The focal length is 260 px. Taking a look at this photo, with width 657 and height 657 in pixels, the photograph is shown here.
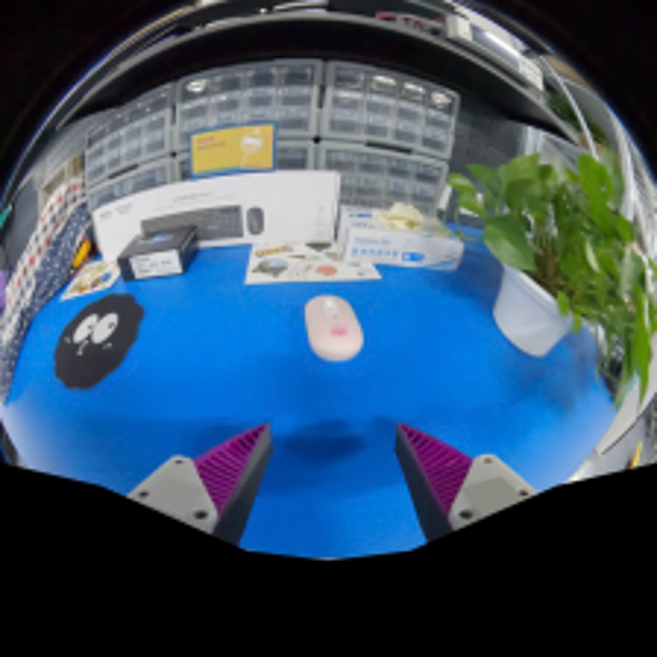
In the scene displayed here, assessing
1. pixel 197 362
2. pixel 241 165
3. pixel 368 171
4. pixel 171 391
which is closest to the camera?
pixel 171 391

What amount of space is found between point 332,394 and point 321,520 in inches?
4.74

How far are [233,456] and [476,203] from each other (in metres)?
0.347

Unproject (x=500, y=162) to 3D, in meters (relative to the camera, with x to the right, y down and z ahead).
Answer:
(0.534, -0.515, 0.528)

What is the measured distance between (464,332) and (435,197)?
34.2cm

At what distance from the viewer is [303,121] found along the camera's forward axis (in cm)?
35.2

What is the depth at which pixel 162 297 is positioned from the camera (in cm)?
33.0

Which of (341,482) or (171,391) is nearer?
(341,482)

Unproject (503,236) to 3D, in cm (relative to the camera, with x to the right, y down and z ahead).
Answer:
(19.9, -10.5, 22.9)

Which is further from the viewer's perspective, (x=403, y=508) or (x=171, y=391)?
(x=171, y=391)

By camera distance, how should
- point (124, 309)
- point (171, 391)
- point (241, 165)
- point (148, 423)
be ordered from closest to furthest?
point (148, 423), point (171, 391), point (124, 309), point (241, 165)

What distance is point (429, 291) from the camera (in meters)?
0.386

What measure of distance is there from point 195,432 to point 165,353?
4.48 inches

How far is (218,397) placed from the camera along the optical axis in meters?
0.225

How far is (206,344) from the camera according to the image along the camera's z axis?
10.74 inches

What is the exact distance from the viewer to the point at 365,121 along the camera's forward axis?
36.2 centimetres

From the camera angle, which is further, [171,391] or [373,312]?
[373,312]

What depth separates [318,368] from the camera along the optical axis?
0.861ft

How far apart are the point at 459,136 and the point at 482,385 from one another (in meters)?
0.666

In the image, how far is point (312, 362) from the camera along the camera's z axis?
0.879 feet

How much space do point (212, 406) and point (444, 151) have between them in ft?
1.979

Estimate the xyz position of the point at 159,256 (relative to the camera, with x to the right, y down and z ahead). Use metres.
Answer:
(-0.278, -0.117, 0.343)

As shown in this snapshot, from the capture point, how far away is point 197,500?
2.62 inches
